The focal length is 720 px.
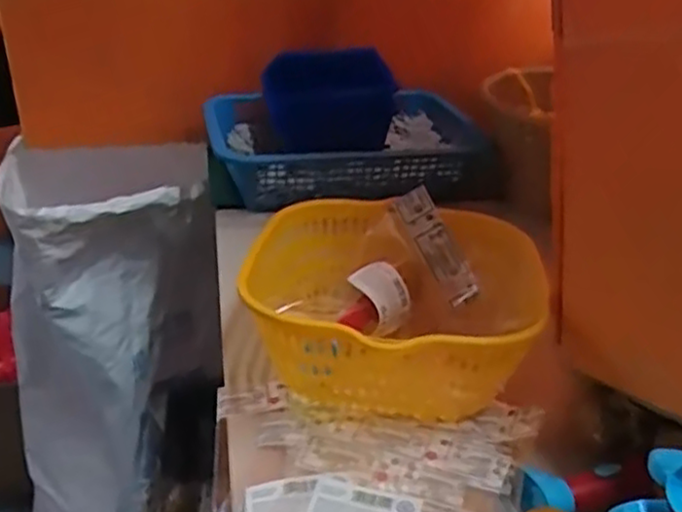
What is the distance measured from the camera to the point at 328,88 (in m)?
0.696

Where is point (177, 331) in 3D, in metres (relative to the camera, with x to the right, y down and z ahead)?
(-0.232, 0.107, 1.019)

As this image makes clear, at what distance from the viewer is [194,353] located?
1002 millimetres

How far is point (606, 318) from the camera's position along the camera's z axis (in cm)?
41.8

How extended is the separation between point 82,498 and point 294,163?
65.7 cm

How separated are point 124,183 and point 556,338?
0.568 m

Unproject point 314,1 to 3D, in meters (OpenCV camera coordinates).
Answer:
(-0.032, -0.309, 0.872)

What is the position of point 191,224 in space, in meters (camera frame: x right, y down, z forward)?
(-0.180, -0.038, 0.862)

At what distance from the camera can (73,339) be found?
0.809 m

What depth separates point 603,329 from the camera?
0.420 metres

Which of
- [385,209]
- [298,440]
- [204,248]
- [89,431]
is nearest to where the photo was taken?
[298,440]

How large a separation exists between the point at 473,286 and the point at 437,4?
600mm

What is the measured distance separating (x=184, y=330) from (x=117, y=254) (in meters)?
0.186

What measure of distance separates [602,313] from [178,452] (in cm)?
59.1

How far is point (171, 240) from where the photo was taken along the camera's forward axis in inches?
34.72

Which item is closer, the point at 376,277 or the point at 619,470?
the point at 619,470

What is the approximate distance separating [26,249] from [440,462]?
527 millimetres

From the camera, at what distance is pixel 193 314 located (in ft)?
3.354

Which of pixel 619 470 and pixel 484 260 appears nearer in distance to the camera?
pixel 619 470

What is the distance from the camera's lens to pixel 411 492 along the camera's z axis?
1.317 feet

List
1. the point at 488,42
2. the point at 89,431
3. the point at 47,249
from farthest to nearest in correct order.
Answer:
the point at 488,42, the point at 89,431, the point at 47,249

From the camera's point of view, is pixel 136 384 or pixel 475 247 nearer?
pixel 475 247

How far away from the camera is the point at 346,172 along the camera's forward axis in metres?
0.692
